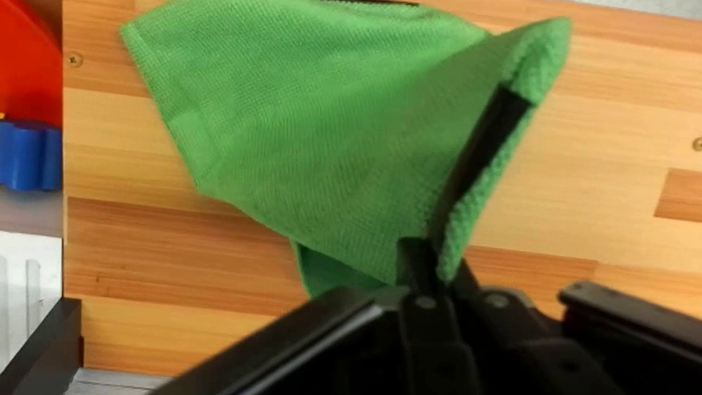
1. Range to the spot at pixel (535, 150)?
a. 32.5 centimeters
b. 15.4 centimeters
c. 68.7 centimeters
a.
2. What is the depth value of the spot at pixel (164, 316)?
a. 126.1 centimeters
b. 239.3 centimeters
c. 35.0 centimeters
d. 66.4 centimeters
c.
3. From this vantage point, how far off is the spot at pixel (501, 275)?
a. 67.4 centimeters
b. 34.4 centimeters
c. 9.0 centimeters
d. 17.6 centimeters
b.
4. distance from camera to the spot at pixel (535, 173)?
a. 16.8 centimeters
b. 32.9 centimeters
b.
5. Verify: the spot at pixel (698, 9) has smaller depth from the camera than the spot at pixel (554, 200).
a. Yes
b. No
b.
6. the depth at the spot at pixel (505, 280)?
a. 18.7 centimeters
b. 34.5 centimeters
b.
7. Can you estimate how far the spot at pixel (698, 9) is from the spot at pixel (164, 316)?
a. 88.6 centimeters
b. 319.6 centimeters
c. 606.8 centimeters
d. 168.3 centimeters
a.
8. What is the direct line distance between the spot at pixel (554, 200) and the spot at pixel (535, 173)?
a. 0.5 centimeters
b. 1.0 centimeters
c. 2.0 centimeters
d. 0.3 centimeters
c.
